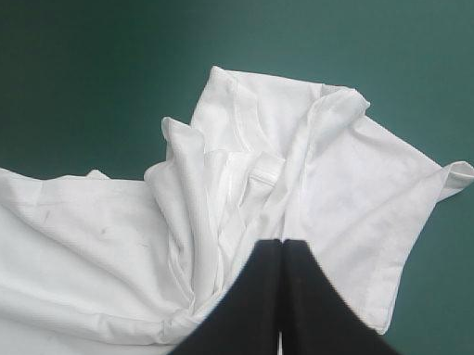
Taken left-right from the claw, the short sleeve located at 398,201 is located 10.7 centimeters to the right.
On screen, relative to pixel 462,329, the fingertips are higher.
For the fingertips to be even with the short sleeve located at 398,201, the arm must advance 26.6 centimeters.
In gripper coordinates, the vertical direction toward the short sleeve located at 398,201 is down.
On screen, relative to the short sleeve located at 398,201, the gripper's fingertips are lower.
